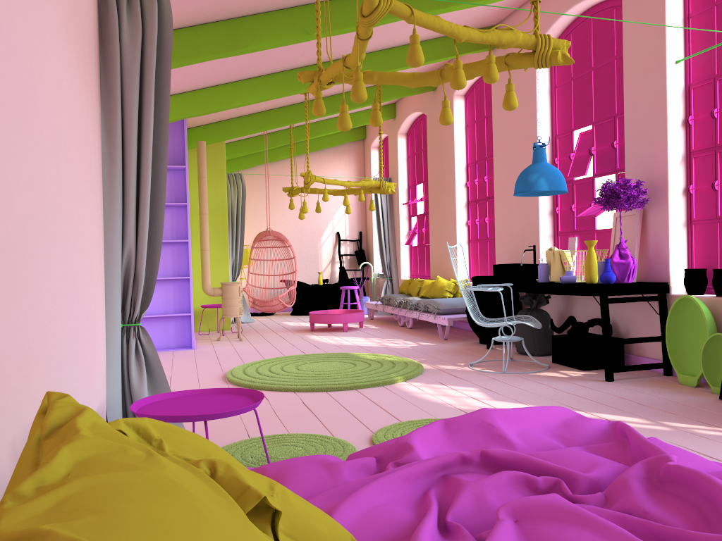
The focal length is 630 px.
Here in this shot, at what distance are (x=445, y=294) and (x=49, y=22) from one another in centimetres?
758

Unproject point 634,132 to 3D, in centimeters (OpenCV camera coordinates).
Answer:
(254, -135, 581)

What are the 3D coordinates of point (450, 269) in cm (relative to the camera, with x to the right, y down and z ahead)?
(141, -13, 991)

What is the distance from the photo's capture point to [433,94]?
10.3 meters

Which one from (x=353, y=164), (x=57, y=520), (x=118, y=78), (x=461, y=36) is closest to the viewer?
(x=57, y=520)

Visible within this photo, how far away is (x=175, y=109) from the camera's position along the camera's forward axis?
281 inches

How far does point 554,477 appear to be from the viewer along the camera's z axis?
1893 millimetres

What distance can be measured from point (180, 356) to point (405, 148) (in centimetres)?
654

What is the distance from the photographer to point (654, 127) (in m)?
5.57

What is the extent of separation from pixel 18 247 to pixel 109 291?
1.82m

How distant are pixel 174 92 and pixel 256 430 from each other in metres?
4.54

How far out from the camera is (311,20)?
549 centimetres

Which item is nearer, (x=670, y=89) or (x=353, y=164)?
(x=670, y=89)

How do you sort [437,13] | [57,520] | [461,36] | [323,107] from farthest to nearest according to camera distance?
[437,13] > [323,107] > [461,36] > [57,520]

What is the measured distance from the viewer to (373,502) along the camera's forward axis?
5.69 feet

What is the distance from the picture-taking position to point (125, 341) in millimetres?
3469

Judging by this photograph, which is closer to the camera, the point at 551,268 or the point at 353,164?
the point at 551,268

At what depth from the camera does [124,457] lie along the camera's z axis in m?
1.00

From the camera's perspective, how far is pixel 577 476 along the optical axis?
1.86 metres

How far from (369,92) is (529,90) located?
10.1 ft

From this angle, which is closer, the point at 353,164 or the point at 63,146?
the point at 63,146

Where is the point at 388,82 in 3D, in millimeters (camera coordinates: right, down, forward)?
(199, -1433, 4593)

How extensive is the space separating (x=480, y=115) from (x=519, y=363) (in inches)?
173
